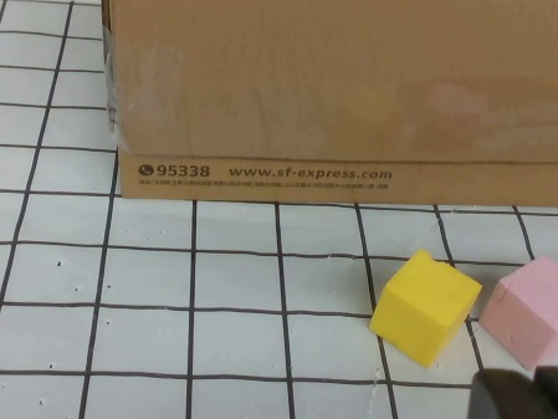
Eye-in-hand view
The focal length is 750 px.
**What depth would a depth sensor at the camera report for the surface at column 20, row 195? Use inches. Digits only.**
17.3

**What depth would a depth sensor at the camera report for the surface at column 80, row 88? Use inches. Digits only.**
20.3

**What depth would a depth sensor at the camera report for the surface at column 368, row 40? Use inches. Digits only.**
14.7

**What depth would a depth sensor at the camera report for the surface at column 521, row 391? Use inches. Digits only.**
4.0

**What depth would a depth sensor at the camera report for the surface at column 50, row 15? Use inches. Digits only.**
22.7

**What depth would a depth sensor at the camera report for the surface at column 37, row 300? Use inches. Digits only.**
15.2

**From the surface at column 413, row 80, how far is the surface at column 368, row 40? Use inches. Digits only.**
1.4

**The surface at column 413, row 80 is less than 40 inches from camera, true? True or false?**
true

